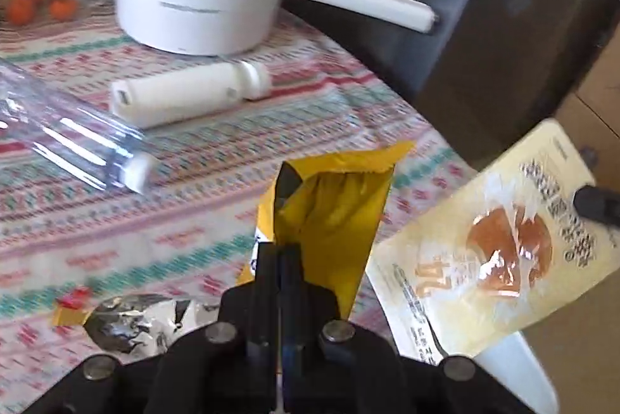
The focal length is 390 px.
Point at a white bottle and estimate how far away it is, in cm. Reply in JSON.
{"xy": [187, 91], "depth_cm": 35.2}
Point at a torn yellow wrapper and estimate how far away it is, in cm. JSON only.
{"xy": [332, 220], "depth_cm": 12.9}
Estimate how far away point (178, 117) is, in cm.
36.1
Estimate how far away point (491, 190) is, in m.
0.203
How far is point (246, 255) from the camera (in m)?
0.295
